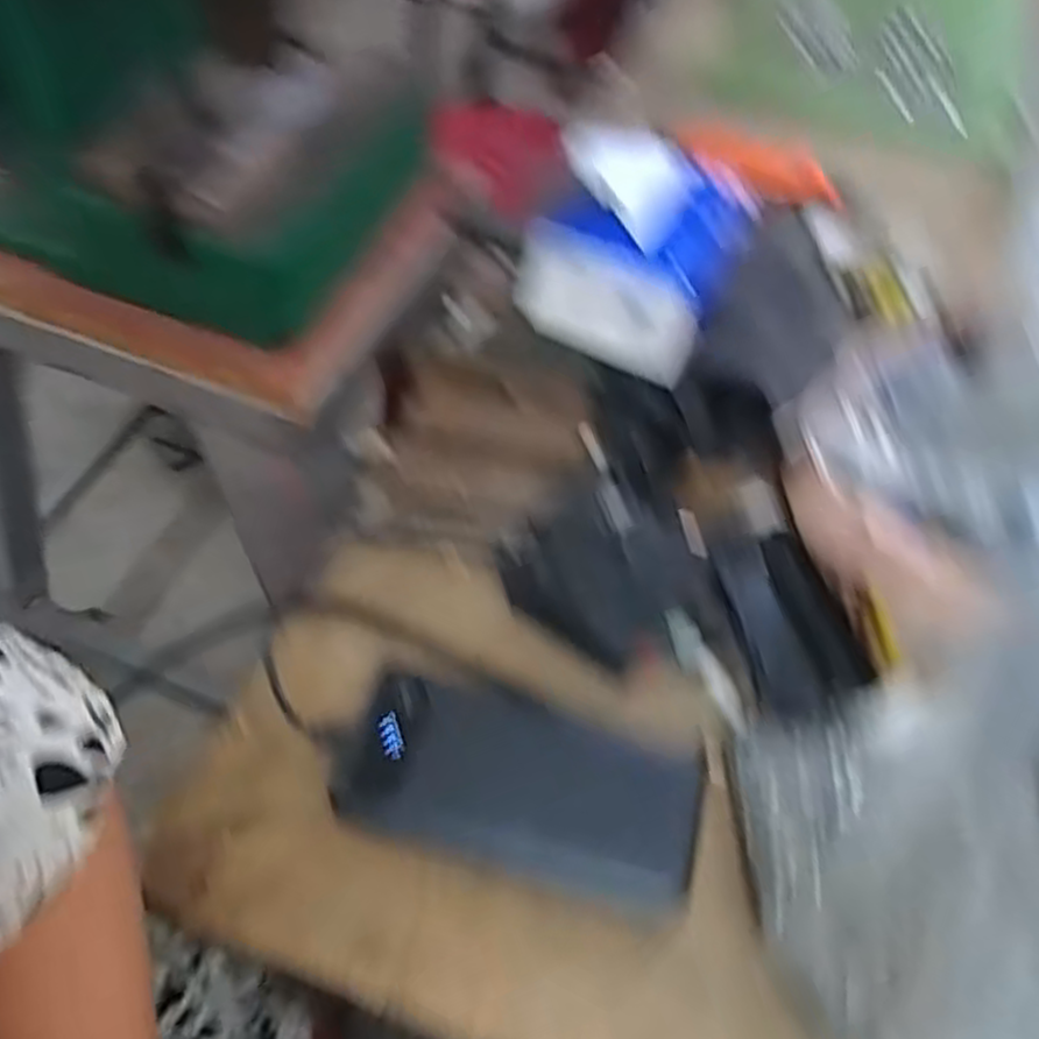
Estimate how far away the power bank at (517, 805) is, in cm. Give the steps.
Endpoints: (354, 734), (696, 839)
Real size ~ 15.8 cm
Size in the image = sqrt((696 - 354)**2 + (839 - 734)**2) = 358 px
Focal length ~ 860 px
Distance from the camera = focal length * real size / size in the image = 860 * 15.8 / 358 = 38.0 cm
